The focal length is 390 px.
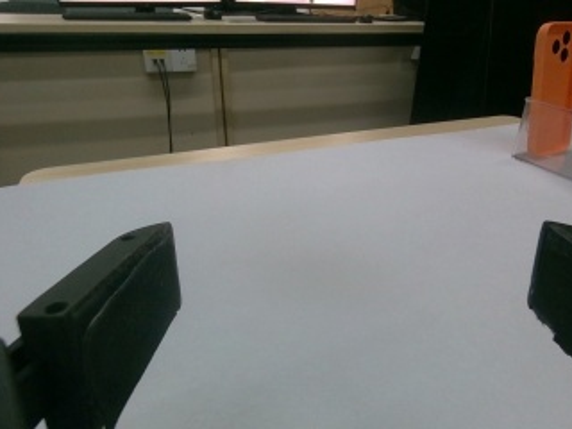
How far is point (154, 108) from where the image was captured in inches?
56.40

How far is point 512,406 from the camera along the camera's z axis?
0.586 ft

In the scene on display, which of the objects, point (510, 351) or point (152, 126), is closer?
point (510, 351)

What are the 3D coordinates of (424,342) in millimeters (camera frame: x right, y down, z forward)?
(79, 73, 215)

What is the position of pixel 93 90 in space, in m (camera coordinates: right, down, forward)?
(-0.635, -0.413, 1.334)

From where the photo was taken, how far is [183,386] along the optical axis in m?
0.195

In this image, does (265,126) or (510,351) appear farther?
(265,126)

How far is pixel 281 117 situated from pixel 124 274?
1655 millimetres

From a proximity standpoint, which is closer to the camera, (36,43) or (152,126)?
(36,43)

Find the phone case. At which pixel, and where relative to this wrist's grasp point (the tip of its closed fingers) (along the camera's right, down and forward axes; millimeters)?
(555, 84), offset (304, -163, 326)

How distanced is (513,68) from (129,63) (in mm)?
1311

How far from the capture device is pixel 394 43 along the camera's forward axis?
1.309 m

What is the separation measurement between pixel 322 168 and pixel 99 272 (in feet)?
1.225

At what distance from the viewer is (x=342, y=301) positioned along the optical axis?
0.246m

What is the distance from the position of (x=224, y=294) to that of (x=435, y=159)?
0.324 metres

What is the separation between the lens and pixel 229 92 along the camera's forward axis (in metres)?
1.533

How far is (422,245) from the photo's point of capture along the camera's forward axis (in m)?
0.300

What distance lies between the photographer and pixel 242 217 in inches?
13.45
